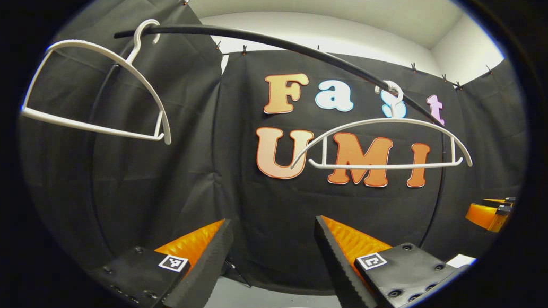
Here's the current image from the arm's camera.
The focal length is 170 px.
Input: How much farther into the scene does the point at [307, 21] lie than the point at [400, 154]?
(A) 1.077 meters
(B) 0.685 meters
Output: B
Input: Tell me: the point at [176, 50] or the point at [215, 79], which is nearer the camera?
(A) the point at [176, 50]
(B) the point at [215, 79]
Output: A
Input: Quick check: how far is the point at [307, 21] from the point at [176, 50]?
(A) 4.107 meters
(B) 2.673 meters
(C) 1.740 meters
Output: C
